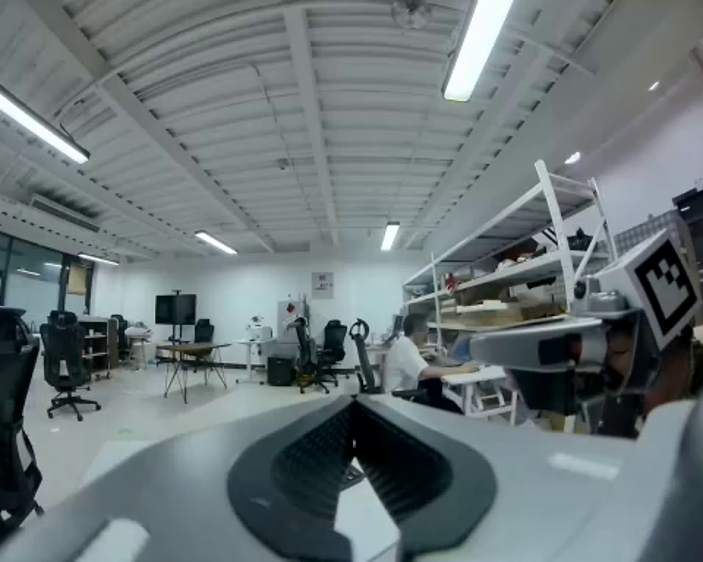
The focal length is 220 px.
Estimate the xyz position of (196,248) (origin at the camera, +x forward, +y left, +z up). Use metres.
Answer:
(4.223, 3.361, 0.745)

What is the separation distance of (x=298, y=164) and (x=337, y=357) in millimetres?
2922

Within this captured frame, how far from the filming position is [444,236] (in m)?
3.830

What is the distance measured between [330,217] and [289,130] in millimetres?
1609

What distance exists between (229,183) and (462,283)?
302.7 cm

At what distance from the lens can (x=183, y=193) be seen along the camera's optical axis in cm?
256.5

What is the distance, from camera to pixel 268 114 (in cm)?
162.3

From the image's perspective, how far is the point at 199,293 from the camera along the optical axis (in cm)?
441.3

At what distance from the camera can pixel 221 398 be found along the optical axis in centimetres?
250.5

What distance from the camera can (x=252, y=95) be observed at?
4.608 ft

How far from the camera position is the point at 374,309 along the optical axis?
4.403m

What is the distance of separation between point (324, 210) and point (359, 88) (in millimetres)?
2100

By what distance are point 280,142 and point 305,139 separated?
0.841ft

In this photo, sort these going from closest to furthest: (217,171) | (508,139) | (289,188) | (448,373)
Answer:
(448,373) < (508,139) < (217,171) < (289,188)

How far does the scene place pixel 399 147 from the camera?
2141 millimetres

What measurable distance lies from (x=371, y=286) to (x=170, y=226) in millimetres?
4134

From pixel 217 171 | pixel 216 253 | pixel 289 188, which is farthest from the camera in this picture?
pixel 216 253

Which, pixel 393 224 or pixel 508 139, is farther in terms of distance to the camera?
pixel 393 224

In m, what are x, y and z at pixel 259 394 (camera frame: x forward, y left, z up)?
(2.826, 1.315, -1.637)

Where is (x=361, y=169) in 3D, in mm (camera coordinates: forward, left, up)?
(2503, -118, 1343)

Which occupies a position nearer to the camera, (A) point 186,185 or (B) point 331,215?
(A) point 186,185

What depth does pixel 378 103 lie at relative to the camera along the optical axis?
5.260ft

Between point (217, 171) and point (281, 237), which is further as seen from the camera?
point (281, 237)
